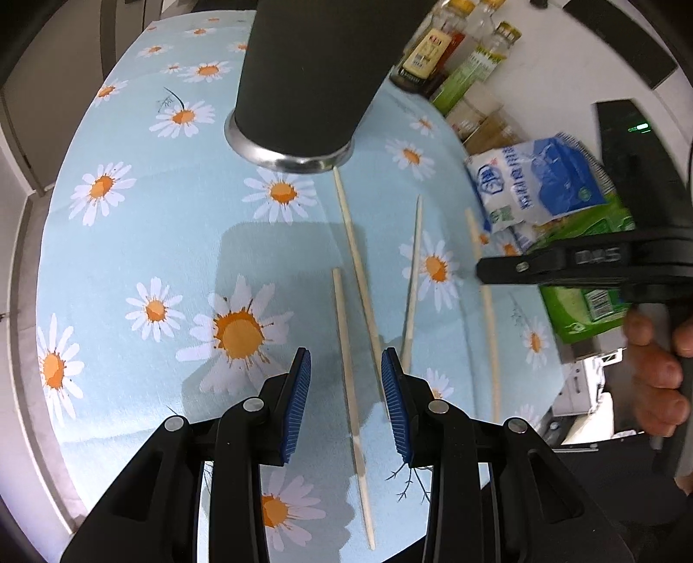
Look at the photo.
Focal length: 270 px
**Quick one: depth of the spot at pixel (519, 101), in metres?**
0.259

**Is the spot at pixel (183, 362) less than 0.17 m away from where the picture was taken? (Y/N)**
Y

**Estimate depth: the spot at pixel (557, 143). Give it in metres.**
0.218

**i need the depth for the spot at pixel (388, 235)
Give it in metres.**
0.203

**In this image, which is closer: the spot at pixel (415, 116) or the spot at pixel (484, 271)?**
spot at pixel (484, 271)

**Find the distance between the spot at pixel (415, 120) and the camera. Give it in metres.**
0.295

